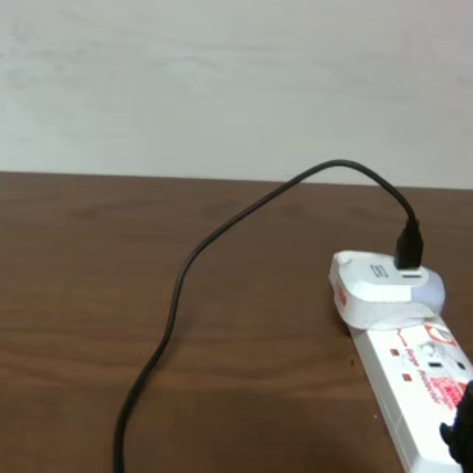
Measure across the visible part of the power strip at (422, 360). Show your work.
True span ≈ 6.1 cm
Endpoints: (369, 382), (458, 346)
Apparent span = √((458 − 369)² + (382 − 346)²) = 96 px
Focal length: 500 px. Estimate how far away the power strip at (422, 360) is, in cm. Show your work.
Distance from the camera = focal length × true span / apparent span = 500 × 6.1 / 96 = 31.8 cm
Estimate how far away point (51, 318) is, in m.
0.376
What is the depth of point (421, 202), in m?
0.562
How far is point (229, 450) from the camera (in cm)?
27.9
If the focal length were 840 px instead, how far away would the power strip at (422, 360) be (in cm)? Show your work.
Distance from the camera = focal length × true span / apparent span = 840 × 6.1 / 96 = 53.4 cm
